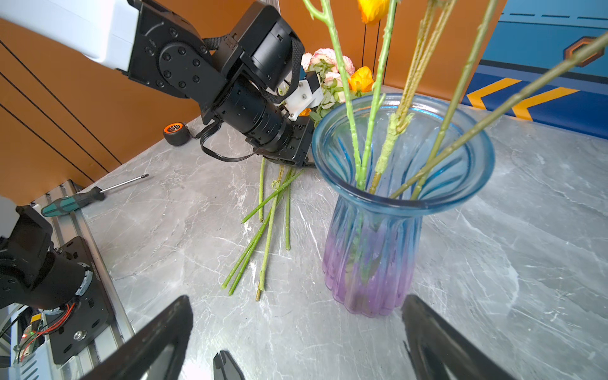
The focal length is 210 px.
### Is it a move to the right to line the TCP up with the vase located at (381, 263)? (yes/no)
yes

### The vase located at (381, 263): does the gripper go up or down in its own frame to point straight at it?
down

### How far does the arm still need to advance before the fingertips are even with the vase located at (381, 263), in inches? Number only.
2.7

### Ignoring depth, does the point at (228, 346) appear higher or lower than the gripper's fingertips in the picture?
lower

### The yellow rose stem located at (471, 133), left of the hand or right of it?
right

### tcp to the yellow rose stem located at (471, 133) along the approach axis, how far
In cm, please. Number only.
5.7

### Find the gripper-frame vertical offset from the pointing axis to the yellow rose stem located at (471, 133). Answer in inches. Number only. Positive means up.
2.2

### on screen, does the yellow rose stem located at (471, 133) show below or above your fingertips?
above

